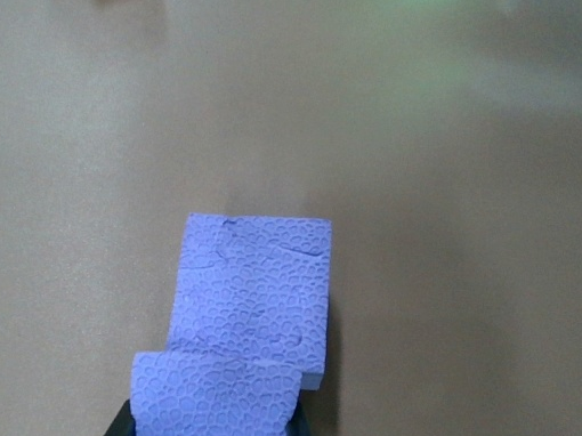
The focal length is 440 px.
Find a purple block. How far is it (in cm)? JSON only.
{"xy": [251, 300], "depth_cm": 17.0}
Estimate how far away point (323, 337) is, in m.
0.164
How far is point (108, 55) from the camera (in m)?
0.286
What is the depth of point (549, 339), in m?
0.240
